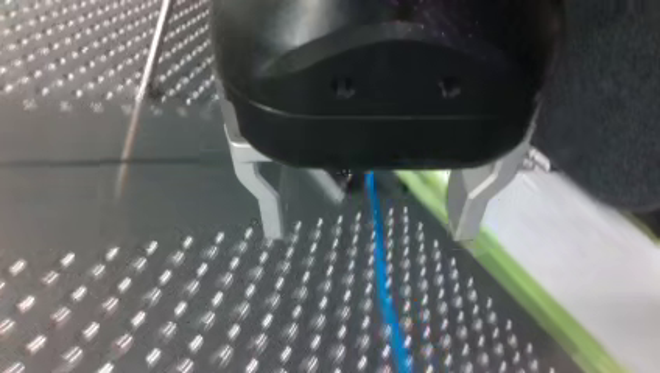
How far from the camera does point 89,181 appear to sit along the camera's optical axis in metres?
0.265

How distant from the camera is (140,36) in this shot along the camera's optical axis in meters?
0.418

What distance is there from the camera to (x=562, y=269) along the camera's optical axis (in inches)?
17.83

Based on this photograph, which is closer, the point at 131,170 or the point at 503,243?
the point at 131,170

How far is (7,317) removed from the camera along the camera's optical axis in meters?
0.190

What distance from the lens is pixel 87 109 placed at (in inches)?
12.27

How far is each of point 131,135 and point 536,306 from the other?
0.328m

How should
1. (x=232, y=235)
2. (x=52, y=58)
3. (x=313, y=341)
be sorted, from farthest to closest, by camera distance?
1. (x=52, y=58)
2. (x=232, y=235)
3. (x=313, y=341)

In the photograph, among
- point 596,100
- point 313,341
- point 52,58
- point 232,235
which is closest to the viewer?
point 313,341

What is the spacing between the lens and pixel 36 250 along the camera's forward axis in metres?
0.218

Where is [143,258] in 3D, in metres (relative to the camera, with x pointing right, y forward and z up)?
(-0.098, 0.242, -0.029)

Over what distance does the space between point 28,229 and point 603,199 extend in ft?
2.155

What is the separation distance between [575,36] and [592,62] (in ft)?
0.156

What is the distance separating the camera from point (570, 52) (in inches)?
25.37

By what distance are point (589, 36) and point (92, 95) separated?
1.977 feet

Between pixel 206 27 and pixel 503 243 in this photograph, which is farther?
pixel 206 27

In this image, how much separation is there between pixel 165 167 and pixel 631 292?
46.7cm

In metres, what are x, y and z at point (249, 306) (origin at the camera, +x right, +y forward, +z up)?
(-0.045, 0.250, -0.056)

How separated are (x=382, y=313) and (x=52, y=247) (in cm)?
18.3

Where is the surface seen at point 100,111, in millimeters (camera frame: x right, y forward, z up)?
(-157, 317, 60)

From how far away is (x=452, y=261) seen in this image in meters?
0.375

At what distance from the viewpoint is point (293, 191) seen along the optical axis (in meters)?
0.346

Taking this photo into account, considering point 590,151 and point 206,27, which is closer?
point 206,27
